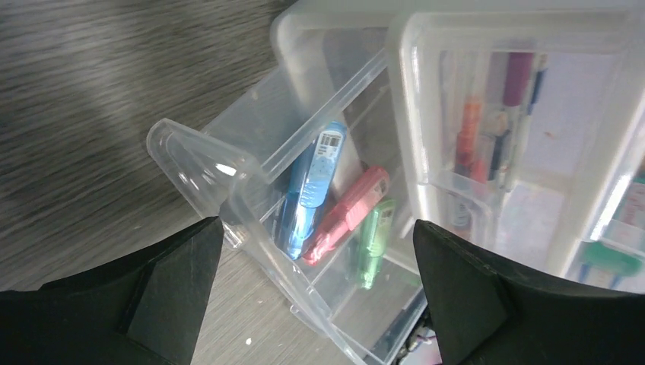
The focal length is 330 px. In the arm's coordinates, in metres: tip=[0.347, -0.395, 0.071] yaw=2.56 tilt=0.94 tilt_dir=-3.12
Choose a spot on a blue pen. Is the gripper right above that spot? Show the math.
Blue pen: pixel (314, 165)
Where the gripper would land: (254, 196)
Offset right in the picture ≈ 0.028 m
Offset up in the picture ≈ 0.015 m
Picture right, in the arm's axes = (cos(yaw), sin(yaw)) = (cos(2.56), sin(2.56)) = (-0.836, 0.549)
Picture up, in the arm's axes = (-sin(yaw), cos(yaw)) = (-0.549, -0.836)
Move = offset right · picture right + offset up · picture up = 0.028 · (-0.836, 0.549) + 0.015 · (-0.549, -0.836) = (-0.032, 0.003) m
New position = tip + move = (0.347, -0.395) + (-0.032, 0.003) = (0.315, -0.392) m
Distance to move = √((-0.032)² + 0.003²) = 0.032 m
Lined up (within 0.02 m)? 0.032 ≥ 0.02, so no
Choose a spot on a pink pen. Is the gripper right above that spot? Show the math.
Pink pen: pixel (343, 220)
Where the gripper would land: (254, 196)
Offset right in the picture ≈ 0.057 m
Offset up in the picture ≈ -0.032 m
Picture right, in the arm's axes = (cos(yaw), sin(yaw)) = (cos(2.56), sin(2.56)) = (-0.836, 0.549)
Picture up, in the arm's axes = (-sin(yaw), cos(yaw)) = (-0.549, -0.836)
Move = offset right · picture right + offset up · picture up = 0.057 · (-0.836, 0.549) + (-0.032) · (-0.549, -0.836) = (-0.030, 0.058) m
New position = tip + move = (0.347, -0.395) + (-0.030, 0.058) = (0.317, -0.337) m
Distance to move = √((-0.030)² + 0.058²) = 0.065 m
Lined up (within 0.02 m)? 0.065 ≥ 0.02, so no
